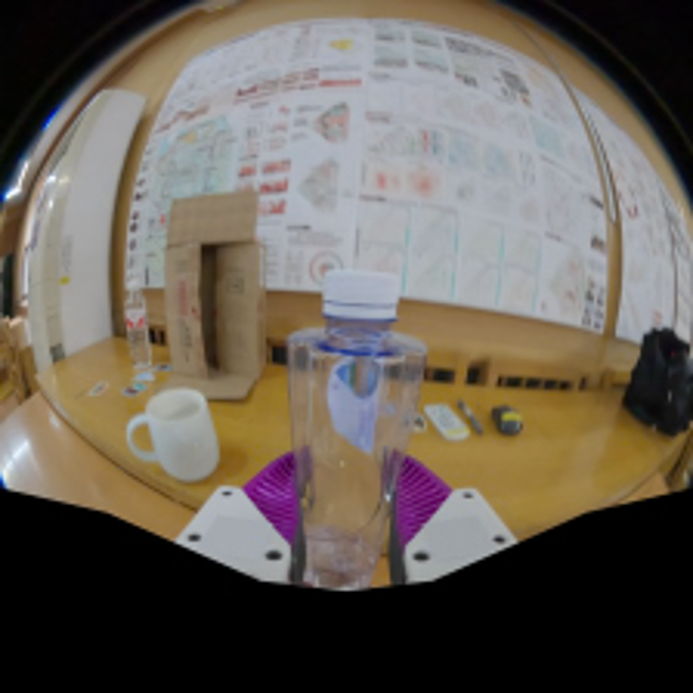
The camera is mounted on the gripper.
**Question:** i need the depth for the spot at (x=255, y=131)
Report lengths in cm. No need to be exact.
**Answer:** Close to 55 cm.

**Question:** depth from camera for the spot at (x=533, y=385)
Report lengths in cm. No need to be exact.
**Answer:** Close to 66 cm.

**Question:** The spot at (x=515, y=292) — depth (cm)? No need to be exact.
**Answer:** Somewhere near 59 cm.

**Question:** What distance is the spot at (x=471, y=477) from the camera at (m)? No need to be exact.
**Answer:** Depth: 0.32 m.

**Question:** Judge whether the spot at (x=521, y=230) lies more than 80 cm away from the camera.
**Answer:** No.

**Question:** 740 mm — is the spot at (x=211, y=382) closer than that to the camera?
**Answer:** Yes.

